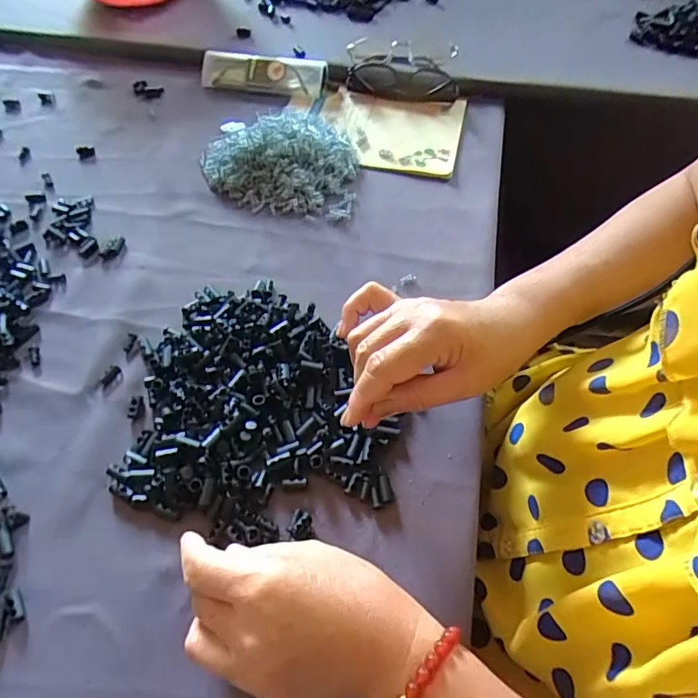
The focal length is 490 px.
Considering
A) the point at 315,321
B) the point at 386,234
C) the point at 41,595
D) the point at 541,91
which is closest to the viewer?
the point at 41,595

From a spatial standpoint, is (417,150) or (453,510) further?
(417,150)

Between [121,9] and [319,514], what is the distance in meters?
0.779

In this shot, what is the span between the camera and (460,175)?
0.527 m

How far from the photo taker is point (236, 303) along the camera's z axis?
42.7cm

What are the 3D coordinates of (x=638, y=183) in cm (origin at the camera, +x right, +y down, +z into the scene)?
(42.1, -24.1, 71.1)

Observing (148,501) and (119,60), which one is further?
(119,60)

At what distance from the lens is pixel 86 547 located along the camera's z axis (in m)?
0.337

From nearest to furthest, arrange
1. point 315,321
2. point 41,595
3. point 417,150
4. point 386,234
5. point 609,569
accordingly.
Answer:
point 609,569 → point 41,595 → point 315,321 → point 386,234 → point 417,150

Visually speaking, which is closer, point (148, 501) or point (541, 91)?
point (148, 501)

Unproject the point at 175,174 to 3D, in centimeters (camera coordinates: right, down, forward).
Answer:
(-19.2, -19.4, 54.2)

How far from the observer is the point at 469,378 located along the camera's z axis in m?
0.306

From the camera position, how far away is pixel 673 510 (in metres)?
0.242

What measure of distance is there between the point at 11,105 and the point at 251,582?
2.196ft

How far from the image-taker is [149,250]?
484mm

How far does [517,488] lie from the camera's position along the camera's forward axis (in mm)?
372

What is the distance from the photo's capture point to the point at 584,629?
0.268 m

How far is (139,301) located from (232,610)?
0.296 metres

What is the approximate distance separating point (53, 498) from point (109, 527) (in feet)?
0.167

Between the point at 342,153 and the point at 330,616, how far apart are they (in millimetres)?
448

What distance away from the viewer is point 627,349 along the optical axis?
338mm

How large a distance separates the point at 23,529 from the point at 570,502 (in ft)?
1.232

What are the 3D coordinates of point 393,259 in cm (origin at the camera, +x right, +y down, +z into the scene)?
(4.3, -8.5, 46.7)
